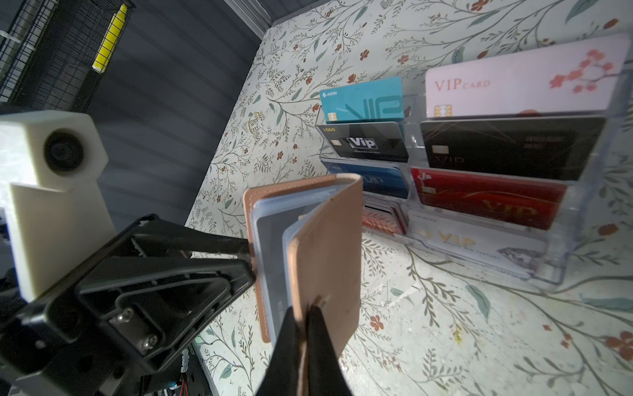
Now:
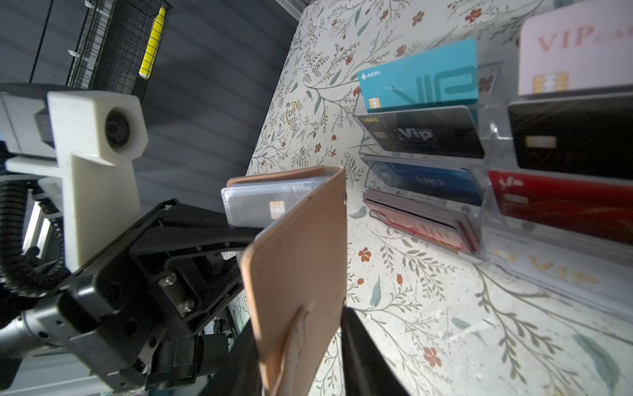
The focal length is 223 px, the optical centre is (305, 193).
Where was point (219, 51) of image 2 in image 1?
[180, 56]
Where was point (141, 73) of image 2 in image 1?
[95, 67]
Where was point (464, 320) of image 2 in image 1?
[399, 289]
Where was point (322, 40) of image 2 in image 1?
[285, 60]
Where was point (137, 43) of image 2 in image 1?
[91, 35]
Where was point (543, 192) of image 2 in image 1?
[442, 183]
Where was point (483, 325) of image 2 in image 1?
[412, 290]
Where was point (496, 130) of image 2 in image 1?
[415, 141]
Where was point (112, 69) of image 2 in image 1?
[58, 58]
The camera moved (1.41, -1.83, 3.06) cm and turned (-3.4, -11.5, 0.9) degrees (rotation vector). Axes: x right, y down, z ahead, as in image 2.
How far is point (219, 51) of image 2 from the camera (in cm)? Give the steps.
Match in image 1: (180, 56)
Lens distortion: small, but non-square pixels can throw off triangulation
Estimated depth ≈ 57.2 cm
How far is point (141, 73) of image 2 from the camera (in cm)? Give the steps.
Match in image 1: (95, 67)
Lens distortion: small, but non-square pixels can throw off triangulation
Estimated depth ≈ 38.9 cm
